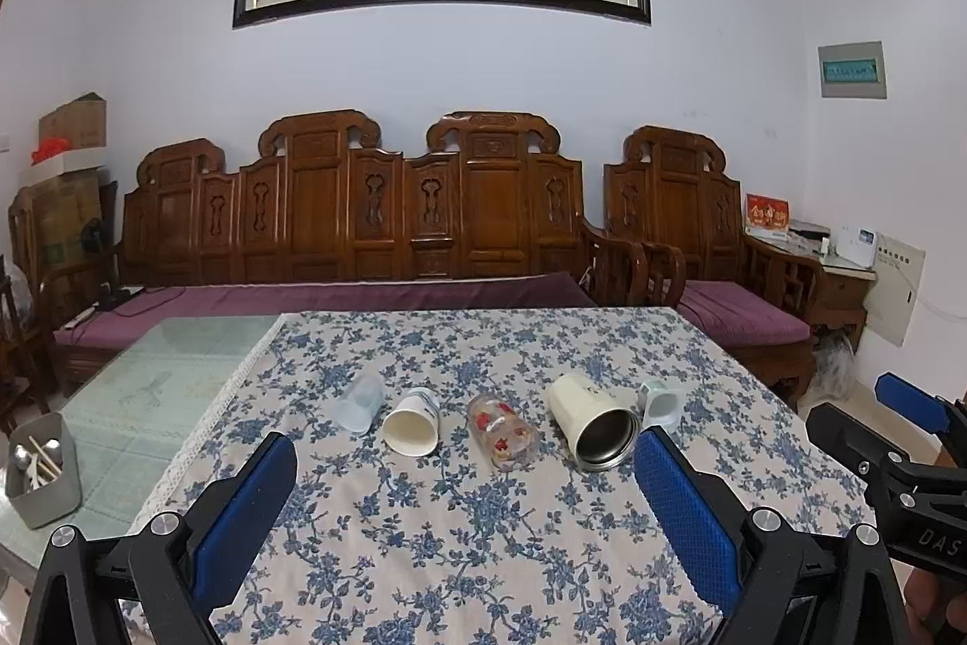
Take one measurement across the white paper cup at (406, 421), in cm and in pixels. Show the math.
True size ≈ 7.0 cm
Edges: (384, 421), (439, 421)
Size in the image = 439 - 384 = 55 px
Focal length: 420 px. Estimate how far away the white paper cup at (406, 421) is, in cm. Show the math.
Depth = focal length * true size / size in the image = 420 * 7.0 / 55 = 53.5 cm
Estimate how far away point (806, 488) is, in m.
0.399
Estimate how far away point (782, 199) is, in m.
1.637
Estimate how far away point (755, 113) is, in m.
1.510
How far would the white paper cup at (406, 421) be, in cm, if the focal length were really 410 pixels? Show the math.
Depth = focal length * true size / size in the image = 410 * 7.0 / 55 = 52.2 cm
